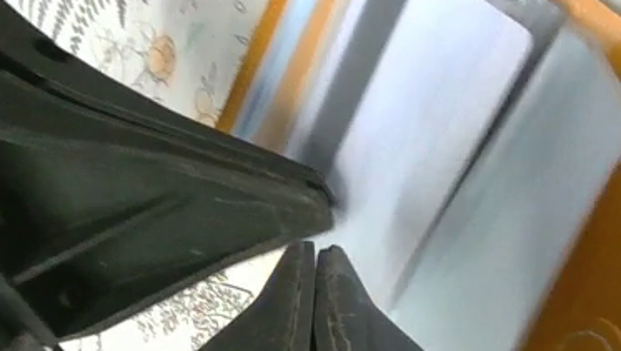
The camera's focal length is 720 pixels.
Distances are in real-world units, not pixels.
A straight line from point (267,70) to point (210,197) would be 5.8 cm long.
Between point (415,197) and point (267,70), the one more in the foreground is point (415,197).
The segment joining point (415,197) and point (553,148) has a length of 3.5 cm.
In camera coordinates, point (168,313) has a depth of 27.6 cm.
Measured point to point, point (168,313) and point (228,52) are 10.3 cm apart.
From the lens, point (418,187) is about 17.0 cm away.
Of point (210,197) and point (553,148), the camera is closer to point (553,148).
